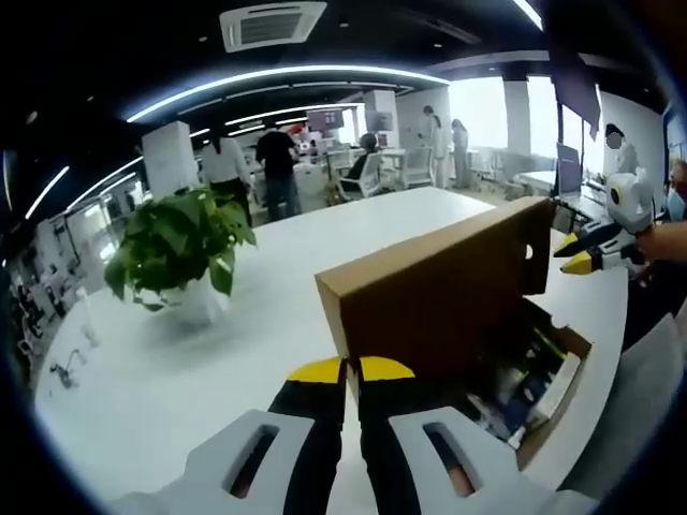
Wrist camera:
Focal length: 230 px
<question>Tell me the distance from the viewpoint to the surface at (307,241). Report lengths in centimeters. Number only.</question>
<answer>75</answer>
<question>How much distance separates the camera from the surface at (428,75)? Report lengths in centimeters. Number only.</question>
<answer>375</answer>
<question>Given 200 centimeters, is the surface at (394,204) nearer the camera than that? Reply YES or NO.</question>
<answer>YES</answer>
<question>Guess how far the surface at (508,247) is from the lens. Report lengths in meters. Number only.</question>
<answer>0.22</answer>
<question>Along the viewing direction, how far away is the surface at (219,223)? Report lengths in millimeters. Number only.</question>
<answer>395</answer>
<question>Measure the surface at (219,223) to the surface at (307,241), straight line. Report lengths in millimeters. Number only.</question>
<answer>377</answer>
